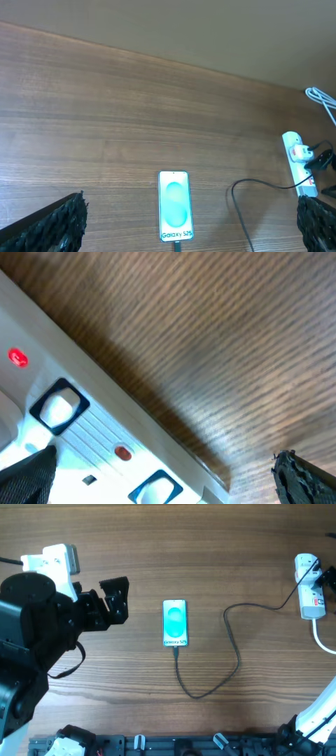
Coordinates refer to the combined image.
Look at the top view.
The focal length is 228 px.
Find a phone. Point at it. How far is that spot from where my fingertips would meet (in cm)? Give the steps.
Where the fingertips would meet: pixel (194, 206), depth ≈ 9.5 cm
Phone: pixel (176, 214), depth ≈ 48.0 cm
Forward = object depth - fingertip depth = 48.0 - 9.5 = 38.5 cm
Right of the fingertips ≈ -4.3 cm
Down from the fingertips ≈ 15.4 cm
Total distance = √(forward² + right² + down²) = √(38.5² + (-4.3)² + 15.4²) = 41.7 cm
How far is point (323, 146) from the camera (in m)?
0.80
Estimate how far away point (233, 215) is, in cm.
53.8
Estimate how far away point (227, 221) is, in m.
0.53
